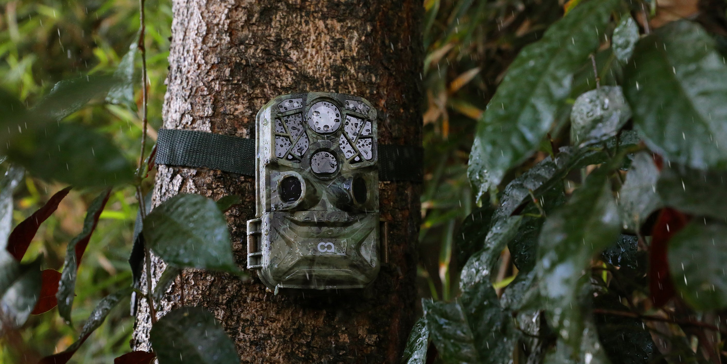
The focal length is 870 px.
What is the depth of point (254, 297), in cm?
72.3
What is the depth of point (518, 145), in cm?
47.8
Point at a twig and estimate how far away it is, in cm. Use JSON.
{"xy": [147, 260], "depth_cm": 61.2}
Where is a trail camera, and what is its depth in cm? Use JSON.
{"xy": [316, 193], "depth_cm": 70.2}
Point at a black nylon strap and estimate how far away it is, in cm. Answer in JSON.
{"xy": [246, 157], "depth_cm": 74.7}
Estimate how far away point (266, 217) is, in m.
0.69
